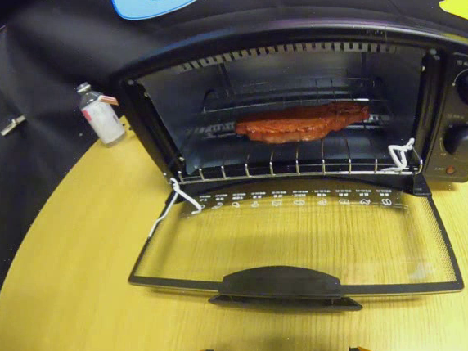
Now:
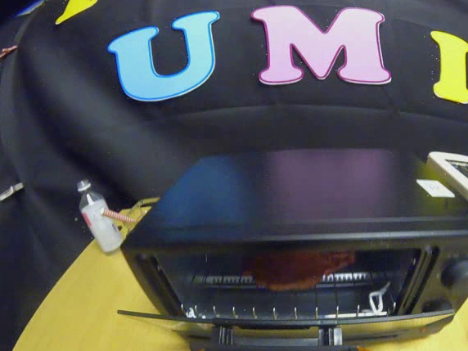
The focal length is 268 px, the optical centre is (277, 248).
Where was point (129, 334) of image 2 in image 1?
[125, 217]
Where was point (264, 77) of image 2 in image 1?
out of view
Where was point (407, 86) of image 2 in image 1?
out of view
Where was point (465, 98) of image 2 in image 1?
out of view
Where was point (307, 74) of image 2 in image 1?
out of view
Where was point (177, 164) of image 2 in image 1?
hidden
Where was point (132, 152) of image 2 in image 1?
hidden
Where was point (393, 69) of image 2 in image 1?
out of view
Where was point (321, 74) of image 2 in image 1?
out of view
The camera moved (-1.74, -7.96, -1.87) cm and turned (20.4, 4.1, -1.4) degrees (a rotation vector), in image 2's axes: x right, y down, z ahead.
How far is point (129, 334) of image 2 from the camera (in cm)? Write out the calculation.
In image 1: (125, 217)
Lens distortion: too large to triangulate
Depth by eye ≈ 31.3 cm
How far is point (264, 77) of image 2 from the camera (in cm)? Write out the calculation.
In image 1: out of view, so can't triangulate
Depth by eye ≈ 58.2 cm
